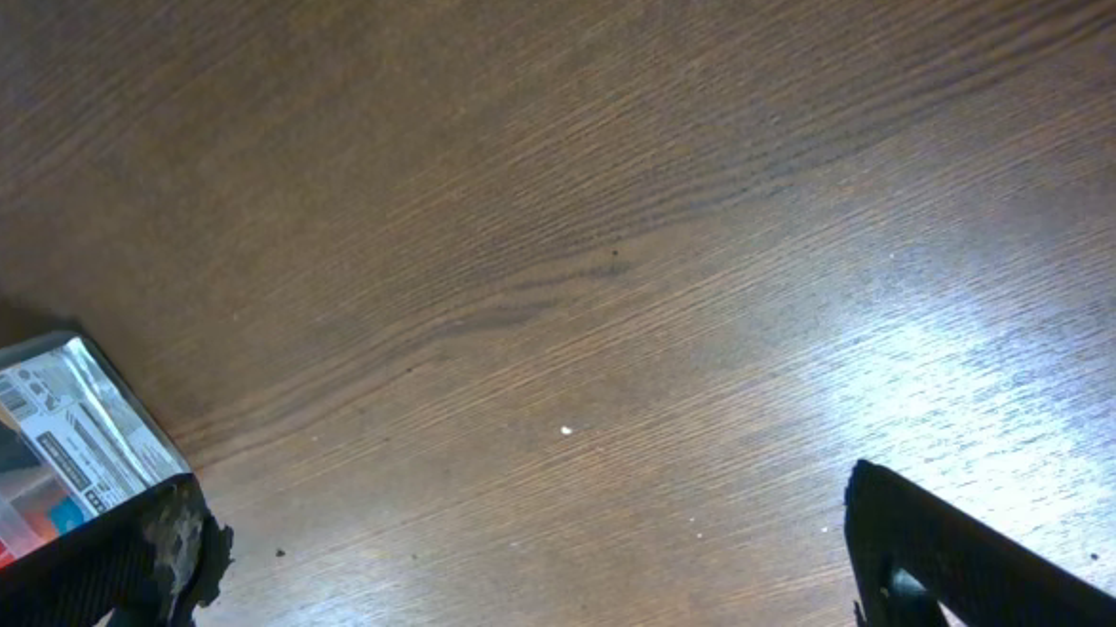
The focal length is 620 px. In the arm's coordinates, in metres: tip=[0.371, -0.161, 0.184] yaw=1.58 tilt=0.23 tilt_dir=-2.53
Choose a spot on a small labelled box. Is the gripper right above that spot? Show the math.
Small labelled box: pixel (63, 417)
Going straight down, the gripper lands at: (559, 259)
Gap right in the image ≈ -0.230 m
Gap up in the image ≈ -0.075 m
Image right, in the arm's axes = (cos(yaw), sin(yaw)) = (cos(1.58), sin(1.58)) = (-0.009, 1.000)
Image up, in the arm's axes = (-sin(yaw), cos(yaw)) = (-1.000, -0.009)
Move = gap right · image right + gap up · image up = -0.230 · (-0.009, 1.000) + (-0.075) · (-1.000, -0.009) = (0.077, -0.229) m
Goal = tip + move = (0.371, -0.161) + (0.077, -0.229) = (0.448, -0.390) m
Length of the move = √(0.077² + (-0.229)²) = 0.242 m
Lined up (within 0.02 m)? 0.242 ≥ 0.02, so no
